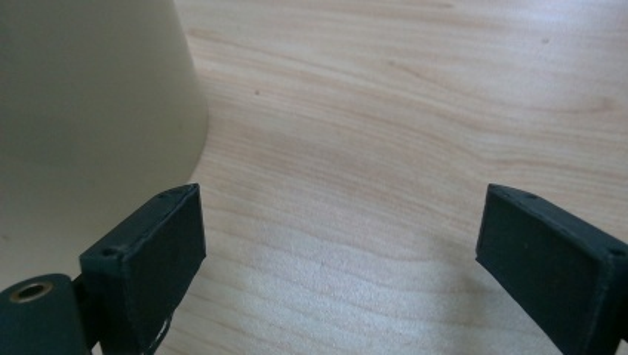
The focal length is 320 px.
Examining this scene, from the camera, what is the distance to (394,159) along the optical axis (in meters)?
0.13

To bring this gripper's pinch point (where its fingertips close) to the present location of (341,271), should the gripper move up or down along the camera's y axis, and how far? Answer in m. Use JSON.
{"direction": "down", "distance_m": 0.026}

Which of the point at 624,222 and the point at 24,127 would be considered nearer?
the point at 24,127

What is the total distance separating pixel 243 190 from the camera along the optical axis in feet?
0.43

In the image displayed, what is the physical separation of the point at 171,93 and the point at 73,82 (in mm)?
36

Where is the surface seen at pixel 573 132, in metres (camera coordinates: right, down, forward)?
(0.111, -0.019, 0.136)

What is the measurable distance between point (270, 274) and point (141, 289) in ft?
0.18

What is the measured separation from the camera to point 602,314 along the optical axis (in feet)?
0.20

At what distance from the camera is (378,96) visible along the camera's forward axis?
0.501ft

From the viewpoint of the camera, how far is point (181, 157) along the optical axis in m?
0.13

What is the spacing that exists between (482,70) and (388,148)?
69mm

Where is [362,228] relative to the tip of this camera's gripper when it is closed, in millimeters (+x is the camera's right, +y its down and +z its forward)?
(9, 12, 7)

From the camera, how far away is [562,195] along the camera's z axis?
122 millimetres

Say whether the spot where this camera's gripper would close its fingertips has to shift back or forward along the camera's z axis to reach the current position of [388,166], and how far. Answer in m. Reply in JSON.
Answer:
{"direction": "forward", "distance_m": 0.020}

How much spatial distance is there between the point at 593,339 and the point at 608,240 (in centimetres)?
1.9

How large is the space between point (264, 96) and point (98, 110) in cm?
7.9

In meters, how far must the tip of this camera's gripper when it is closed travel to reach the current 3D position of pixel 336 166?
0.02

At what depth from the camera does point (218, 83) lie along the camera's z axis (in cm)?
16.4

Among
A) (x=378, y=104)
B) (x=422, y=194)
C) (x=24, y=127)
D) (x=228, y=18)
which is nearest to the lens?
(x=24, y=127)

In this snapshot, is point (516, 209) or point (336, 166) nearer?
point (516, 209)

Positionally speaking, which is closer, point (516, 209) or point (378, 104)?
point (516, 209)

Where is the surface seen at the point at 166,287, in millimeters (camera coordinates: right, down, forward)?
(-33, 25, 71)

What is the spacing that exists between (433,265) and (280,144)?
0.08 m

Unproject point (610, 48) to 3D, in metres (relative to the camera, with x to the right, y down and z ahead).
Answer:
(0.150, -0.065, 0.161)

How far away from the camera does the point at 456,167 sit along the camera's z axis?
13.0 centimetres

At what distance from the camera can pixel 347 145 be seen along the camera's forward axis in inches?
5.47

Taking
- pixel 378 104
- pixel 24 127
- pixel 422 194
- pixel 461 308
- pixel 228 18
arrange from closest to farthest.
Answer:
pixel 24 127, pixel 461 308, pixel 422 194, pixel 378 104, pixel 228 18
